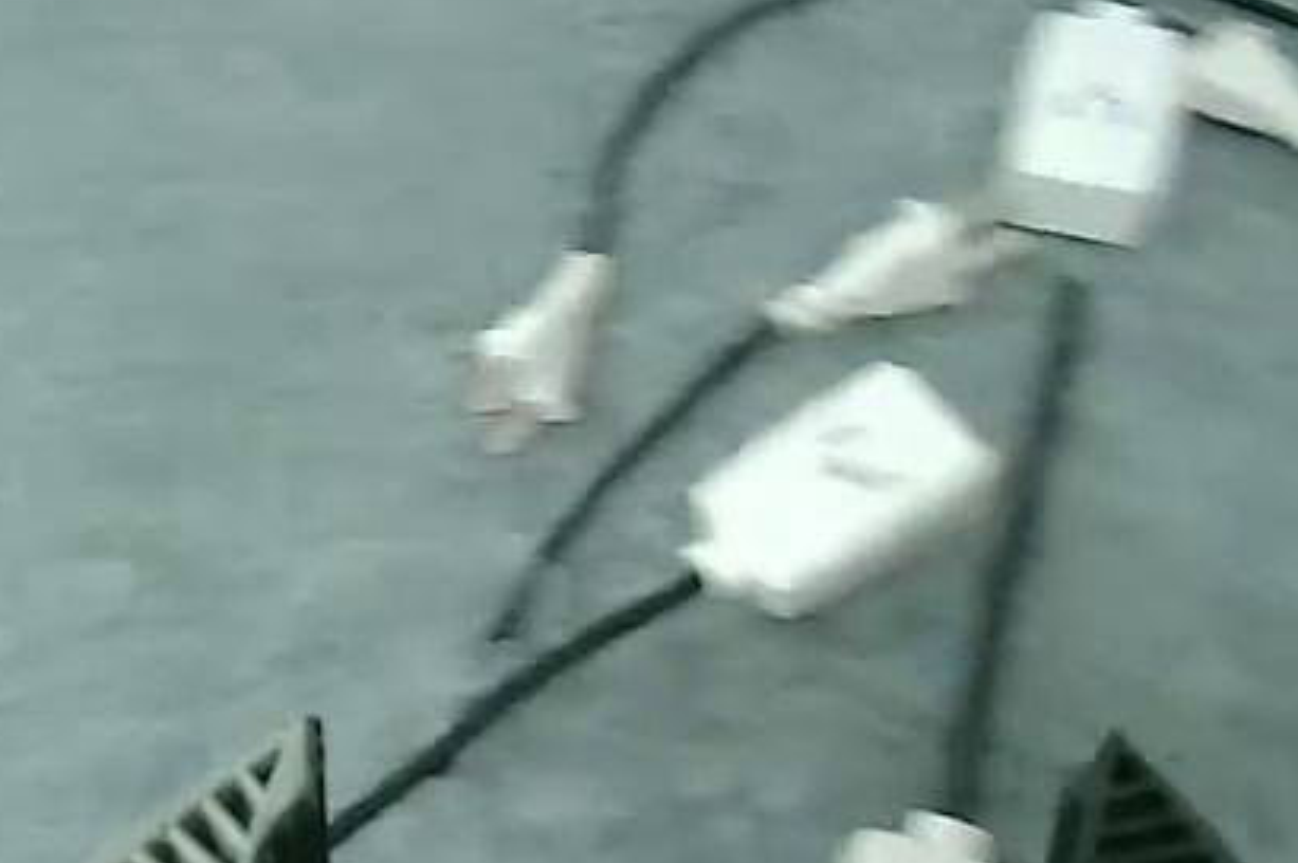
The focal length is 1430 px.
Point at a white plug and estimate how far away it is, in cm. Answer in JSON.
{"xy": [1096, 118], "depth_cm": 30.7}
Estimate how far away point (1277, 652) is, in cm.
26.4
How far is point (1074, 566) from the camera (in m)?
0.28
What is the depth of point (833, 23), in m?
0.36
